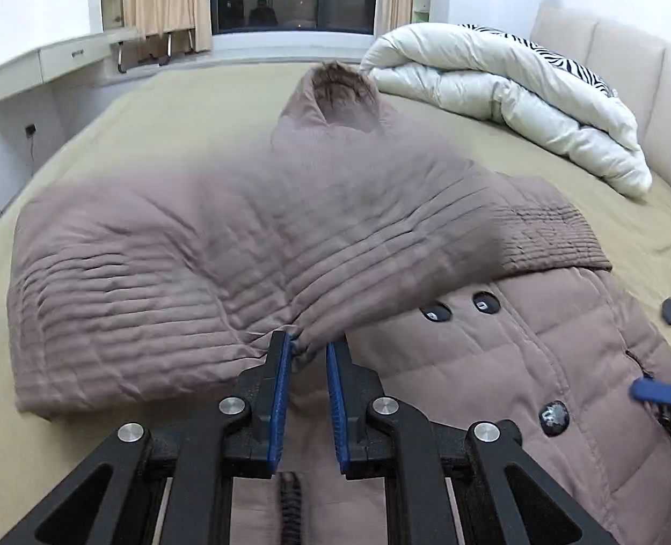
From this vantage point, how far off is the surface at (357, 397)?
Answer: 8.5cm
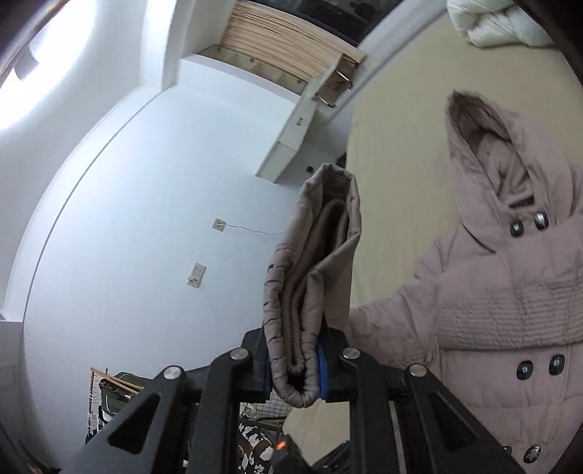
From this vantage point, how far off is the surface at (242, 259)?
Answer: 165.3cm
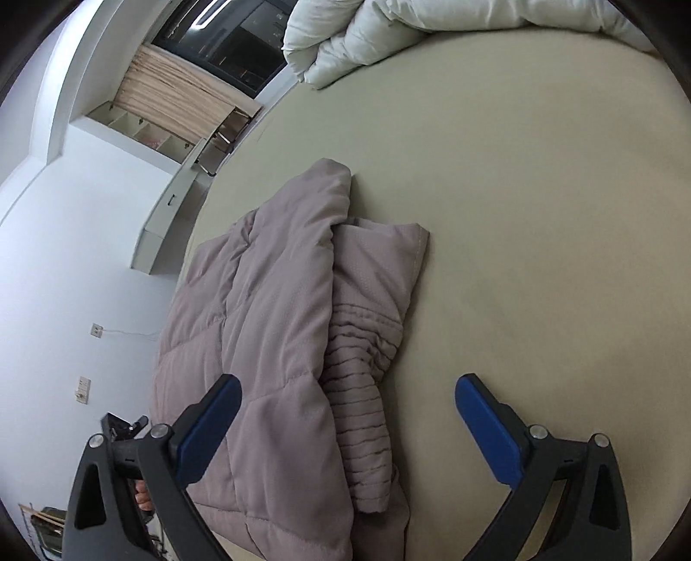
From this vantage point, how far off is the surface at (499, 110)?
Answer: 15.3cm
